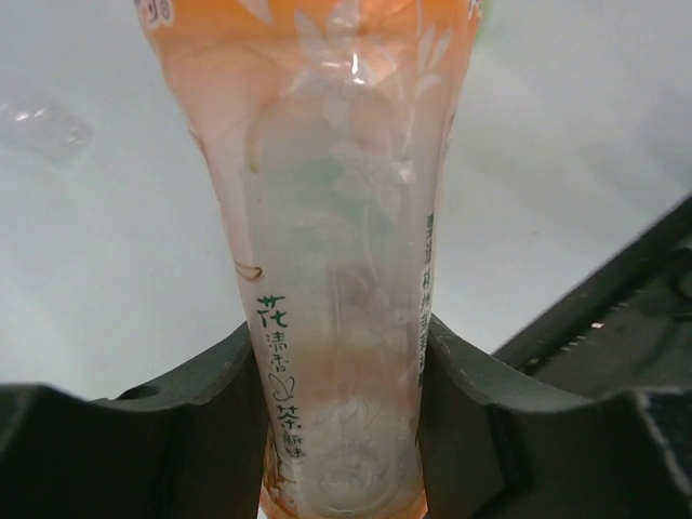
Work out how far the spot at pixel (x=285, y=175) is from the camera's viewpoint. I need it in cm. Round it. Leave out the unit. 7
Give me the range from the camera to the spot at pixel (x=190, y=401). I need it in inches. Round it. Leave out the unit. 3
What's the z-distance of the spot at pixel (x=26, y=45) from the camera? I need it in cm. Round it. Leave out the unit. 45
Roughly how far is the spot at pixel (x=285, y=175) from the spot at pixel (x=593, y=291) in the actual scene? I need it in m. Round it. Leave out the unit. 0.36
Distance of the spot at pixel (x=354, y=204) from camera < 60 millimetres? no
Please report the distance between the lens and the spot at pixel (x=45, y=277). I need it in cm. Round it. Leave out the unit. 43
